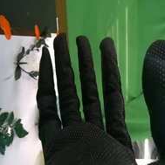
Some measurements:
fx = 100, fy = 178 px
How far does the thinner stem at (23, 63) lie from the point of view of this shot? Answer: 7.6 inches.
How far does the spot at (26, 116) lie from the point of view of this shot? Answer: 7.8 inches.
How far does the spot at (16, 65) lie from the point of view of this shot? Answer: 7.1 inches.
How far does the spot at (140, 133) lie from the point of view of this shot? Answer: 51.1 inches.
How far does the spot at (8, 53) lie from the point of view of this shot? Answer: 6.5 inches.
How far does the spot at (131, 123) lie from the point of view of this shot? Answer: 51.0 inches.
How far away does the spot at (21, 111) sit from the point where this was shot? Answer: 7.3 inches.
